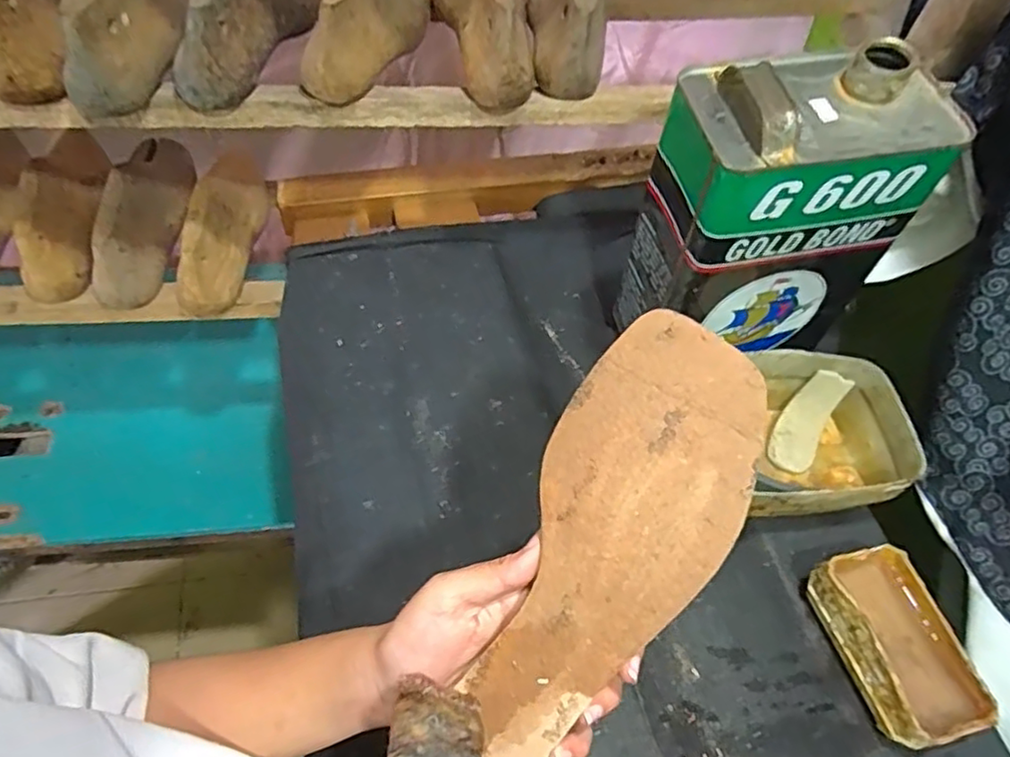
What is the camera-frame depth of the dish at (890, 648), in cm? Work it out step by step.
Edge pixels: (845, 553), (953, 742)
Actual span across the line of sight ≈ 15.4 cm
Span in the image = √((953 − 845)² + (742 − 553)²) = 218 px
Focal length ≈ 650 px
Distance = focal length × actual span ÷ span in the image = 650 × 15.4 ÷ 218 = 45.9 cm
